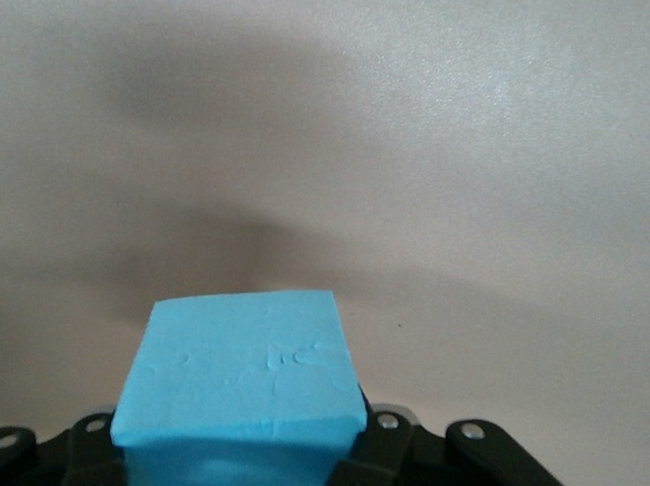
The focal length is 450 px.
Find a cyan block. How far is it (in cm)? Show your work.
Pixel: (242, 395)
Opposite edges: (124, 389), (358, 389)
Apparent size = 358 - 124 = 234 px
Physical size ~ 5.9 cm
Depth = focal length * physical size / apparent size = 450 * 5.9 / 234 = 11.3 cm
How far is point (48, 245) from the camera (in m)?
0.24
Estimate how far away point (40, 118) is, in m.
0.22
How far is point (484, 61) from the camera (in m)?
0.20
